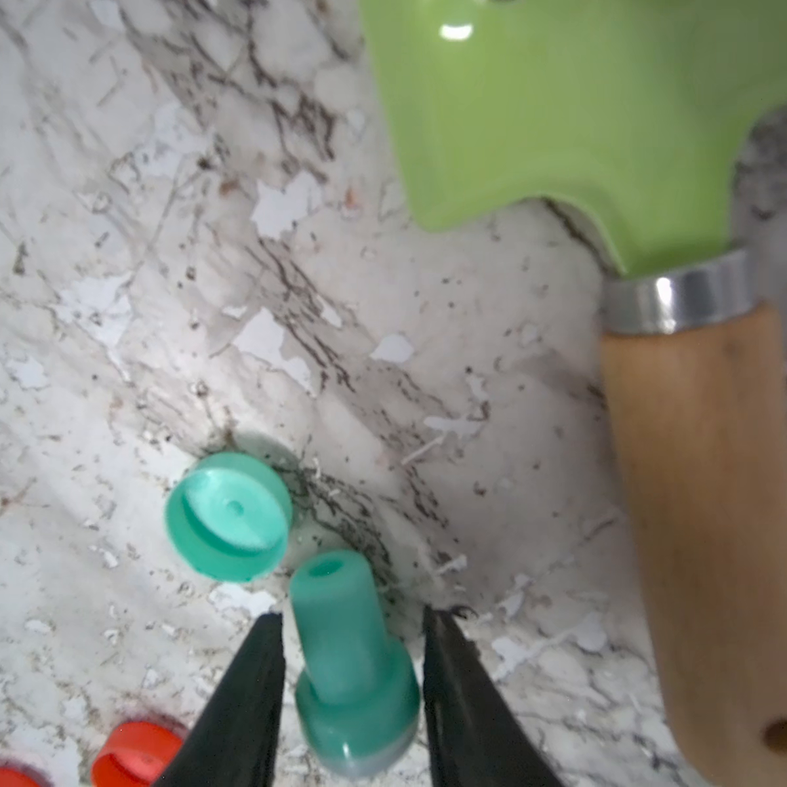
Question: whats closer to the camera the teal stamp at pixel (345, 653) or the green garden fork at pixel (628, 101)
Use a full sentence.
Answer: Between the teal stamp at pixel (345, 653) and the green garden fork at pixel (628, 101), the lens is nearest to the green garden fork.

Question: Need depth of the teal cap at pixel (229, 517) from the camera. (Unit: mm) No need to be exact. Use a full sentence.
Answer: The teal cap at pixel (229, 517) is at a depth of 98 millimeters.

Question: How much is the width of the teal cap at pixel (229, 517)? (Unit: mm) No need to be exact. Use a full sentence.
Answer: The teal cap at pixel (229, 517) has a width of 26 millimeters.

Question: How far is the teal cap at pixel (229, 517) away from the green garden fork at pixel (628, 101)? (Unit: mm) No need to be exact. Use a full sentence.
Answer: The real-world distance between the teal cap at pixel (229, 517) and the green garden fork at pixel (628, 101) is approximately 99 millimeters.

